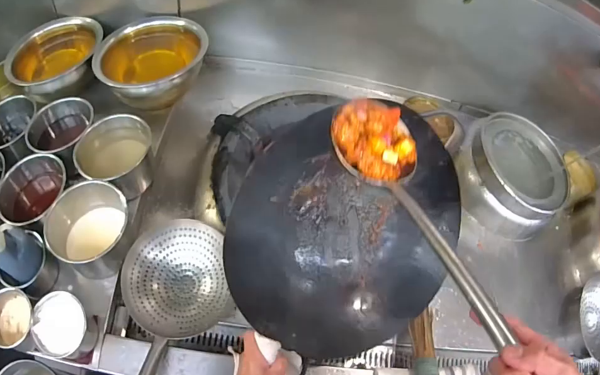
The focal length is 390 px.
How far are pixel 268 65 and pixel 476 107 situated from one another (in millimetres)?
698

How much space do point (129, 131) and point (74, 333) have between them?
46.0cm

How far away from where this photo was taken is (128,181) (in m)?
0.826

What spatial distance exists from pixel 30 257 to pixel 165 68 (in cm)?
59.9

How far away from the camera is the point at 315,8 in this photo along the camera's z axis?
4.025 ft

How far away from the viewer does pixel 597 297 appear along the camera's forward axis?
0.858 metres

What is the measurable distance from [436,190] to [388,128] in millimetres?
215

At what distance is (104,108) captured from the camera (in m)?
0.957

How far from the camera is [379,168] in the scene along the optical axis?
485 mm

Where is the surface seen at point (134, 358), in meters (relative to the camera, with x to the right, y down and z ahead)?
(-0.317, 0.313, 0.634)

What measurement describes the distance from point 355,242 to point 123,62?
75.4 cm

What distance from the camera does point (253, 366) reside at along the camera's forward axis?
525 mm

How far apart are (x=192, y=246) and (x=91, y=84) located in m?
0.563

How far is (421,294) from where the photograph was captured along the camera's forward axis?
0.705 m

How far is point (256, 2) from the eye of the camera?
1206mm

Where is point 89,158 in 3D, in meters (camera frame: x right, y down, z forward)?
(-0.460, -0.080, 0.767)

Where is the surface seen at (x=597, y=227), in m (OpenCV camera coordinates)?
(0.948, 0.076, 0.970)

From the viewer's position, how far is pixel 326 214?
0.716 meters
